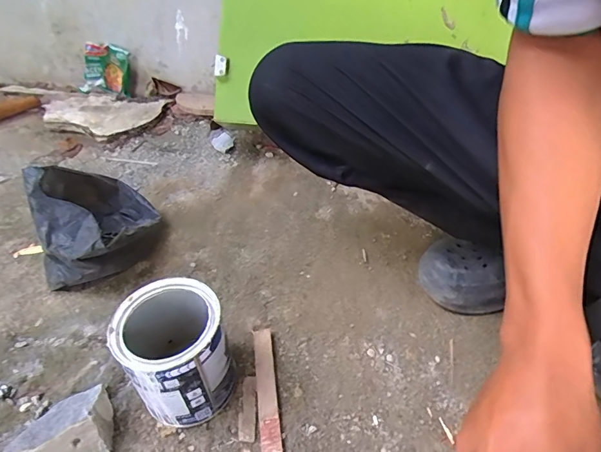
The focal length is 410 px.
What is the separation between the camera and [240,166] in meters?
0.837

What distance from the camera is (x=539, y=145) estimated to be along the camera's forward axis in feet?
0.955

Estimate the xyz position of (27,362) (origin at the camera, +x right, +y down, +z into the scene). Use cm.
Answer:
(-34.5, 17.2, 51.9)

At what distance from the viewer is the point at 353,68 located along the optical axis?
452 millimetres

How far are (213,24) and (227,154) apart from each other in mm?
461

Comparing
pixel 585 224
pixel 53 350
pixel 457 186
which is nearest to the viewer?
pixel 585 224

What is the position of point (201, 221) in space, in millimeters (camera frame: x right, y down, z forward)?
(-172, -7, 717)

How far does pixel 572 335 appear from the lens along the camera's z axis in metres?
0.256

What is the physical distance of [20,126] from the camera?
89.7 cm

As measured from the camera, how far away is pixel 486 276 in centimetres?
54.2

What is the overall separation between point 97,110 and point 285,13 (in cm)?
48.1

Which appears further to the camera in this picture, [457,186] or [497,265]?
[497,265]

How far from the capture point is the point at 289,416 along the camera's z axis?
1.542 ft

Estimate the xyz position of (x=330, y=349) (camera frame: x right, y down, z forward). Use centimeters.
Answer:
(3.9, 16.0, 53.4)

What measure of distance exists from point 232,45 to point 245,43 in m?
0.024

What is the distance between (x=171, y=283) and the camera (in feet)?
1.494

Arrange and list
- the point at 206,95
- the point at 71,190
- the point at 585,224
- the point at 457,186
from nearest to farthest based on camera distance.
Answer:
1. the point at 585,224
2. the point at 457,186
3. the point at 71,190
4. the point at 206,95

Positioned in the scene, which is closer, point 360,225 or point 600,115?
point 600,115

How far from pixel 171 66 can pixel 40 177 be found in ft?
1.943

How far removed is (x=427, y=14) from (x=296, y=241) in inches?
18.76

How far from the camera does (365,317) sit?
22.55 inches

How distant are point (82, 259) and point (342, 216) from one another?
0.406 metres

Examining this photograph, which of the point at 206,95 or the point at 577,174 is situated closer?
the point at 577,174
